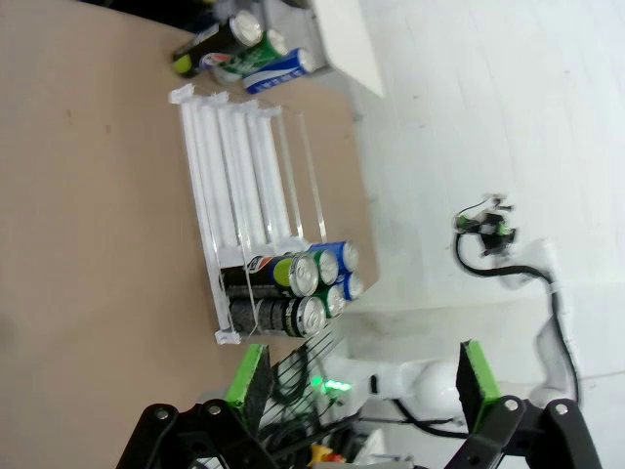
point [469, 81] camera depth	1.62 m
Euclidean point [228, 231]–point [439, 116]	1.59 m
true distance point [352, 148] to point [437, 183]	0.95 m
